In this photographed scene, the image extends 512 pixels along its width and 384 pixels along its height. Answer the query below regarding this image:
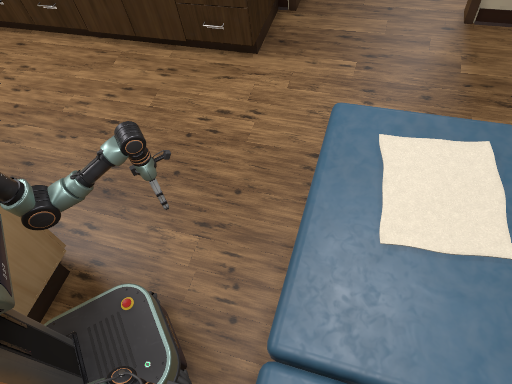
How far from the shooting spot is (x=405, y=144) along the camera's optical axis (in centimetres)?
114.3

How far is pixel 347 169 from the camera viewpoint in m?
1.121

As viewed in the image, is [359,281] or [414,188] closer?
[359,281]

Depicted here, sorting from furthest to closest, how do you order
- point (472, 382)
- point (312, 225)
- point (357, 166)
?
point (357, 166) → point (312, 225) → point (472, 382)

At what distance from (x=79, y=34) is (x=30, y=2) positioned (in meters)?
0.348

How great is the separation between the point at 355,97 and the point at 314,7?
95.1 cm

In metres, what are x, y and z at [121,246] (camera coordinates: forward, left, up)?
(1.867, 0.636, -0.258)

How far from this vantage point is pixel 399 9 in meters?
2.678

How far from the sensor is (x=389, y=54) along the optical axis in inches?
95.73

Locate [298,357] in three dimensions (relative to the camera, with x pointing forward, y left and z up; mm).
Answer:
(861, -93, -361)

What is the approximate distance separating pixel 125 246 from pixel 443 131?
143.1 cm

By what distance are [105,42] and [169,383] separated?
8.501 ft

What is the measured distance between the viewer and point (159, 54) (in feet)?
8.789

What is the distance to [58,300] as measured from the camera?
1746mm

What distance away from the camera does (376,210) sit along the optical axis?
1037 millimetres

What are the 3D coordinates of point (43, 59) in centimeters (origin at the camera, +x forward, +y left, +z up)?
(278.9, 150.1, 93.6)

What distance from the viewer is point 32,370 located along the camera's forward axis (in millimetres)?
1043

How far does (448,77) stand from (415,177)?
1.499 metres

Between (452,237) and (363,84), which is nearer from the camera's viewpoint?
(452,237)

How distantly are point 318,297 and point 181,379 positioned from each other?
0.763 m

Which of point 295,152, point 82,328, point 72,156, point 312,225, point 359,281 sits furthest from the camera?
point 72,156

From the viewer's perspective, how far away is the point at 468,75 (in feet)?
7.411

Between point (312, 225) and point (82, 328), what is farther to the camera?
point (82, 328)
